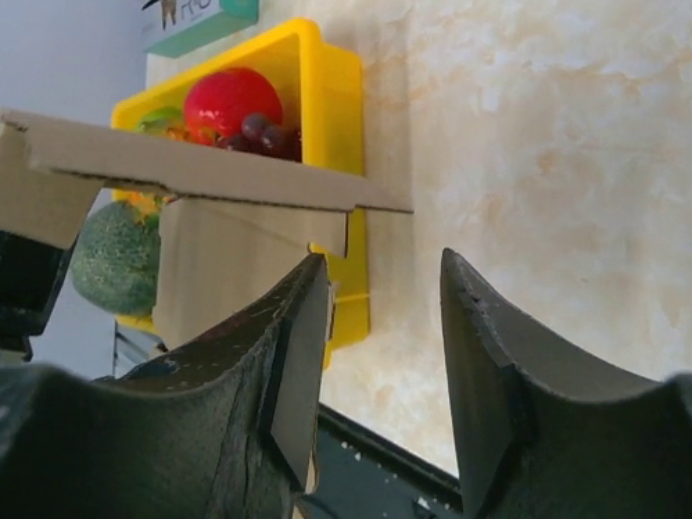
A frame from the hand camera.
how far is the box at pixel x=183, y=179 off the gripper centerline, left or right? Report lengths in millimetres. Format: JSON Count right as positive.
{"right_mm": -38}

